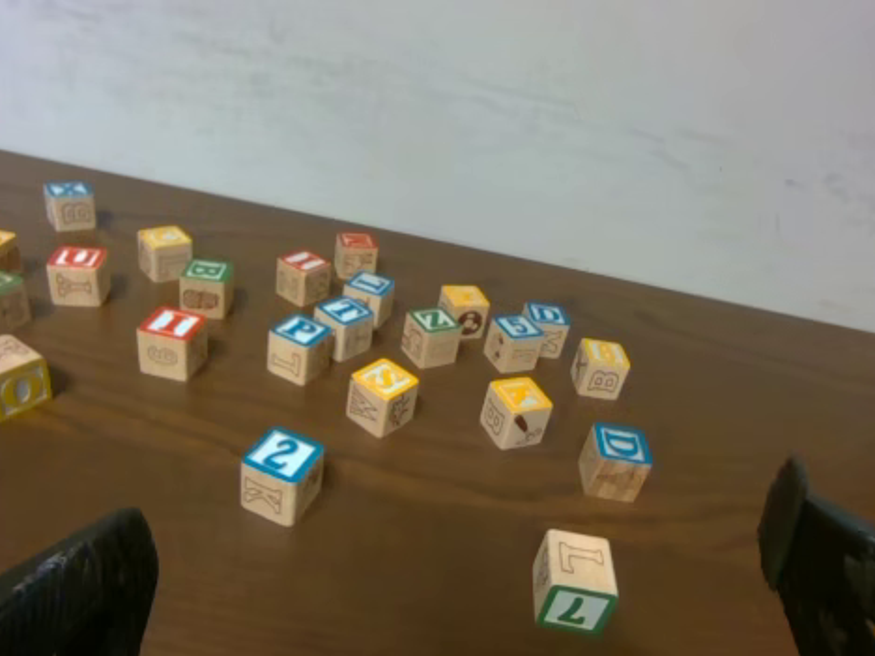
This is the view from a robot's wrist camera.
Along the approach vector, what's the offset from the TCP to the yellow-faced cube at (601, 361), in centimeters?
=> Around 30.5 centimeters to go.
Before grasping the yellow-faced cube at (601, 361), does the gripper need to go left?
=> No
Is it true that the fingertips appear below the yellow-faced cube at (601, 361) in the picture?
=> Yes.
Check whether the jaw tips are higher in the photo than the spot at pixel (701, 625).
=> Yes.
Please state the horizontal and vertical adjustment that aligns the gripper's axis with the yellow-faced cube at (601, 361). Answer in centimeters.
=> It's 10.4 centimeters to the right and 12.2 centimeters down.
